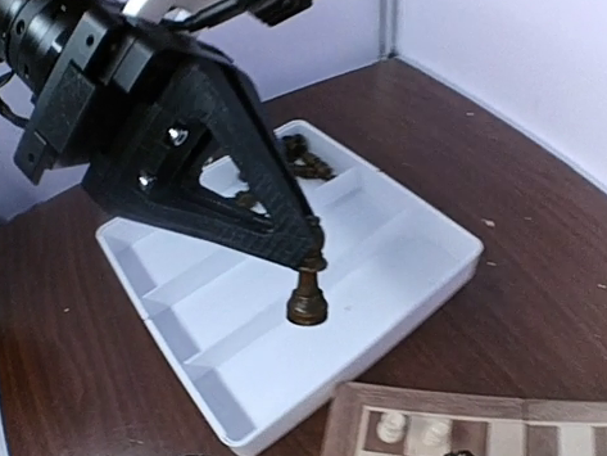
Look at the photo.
From the lens, the spot at pixel (55, 260) is about 44.8 cm away.
For the spot at pixel (375, 4) versus the spot at pixel (25, 254), the deeper object is the spot at pixel (375, 4).
From the viewpoint of this photo, the spot at pixel (556, 111) is 50.5 cm away.
The front-to-back separation from the spot at pixel (98, 45) back to the spot at pixel (348, 429) is 16.8 cm.
The actual distance between the spot at pixel (98, 45) and the spot at pixel (348, 429) is close to 27.5 cm.
The 3D distance between the spot at pixel (25, 254) and the spot at pixel (55, 260) comes to 5.6 cm.
From the lens, the spot at pixel (398, 293) is about 38.1 cm away.
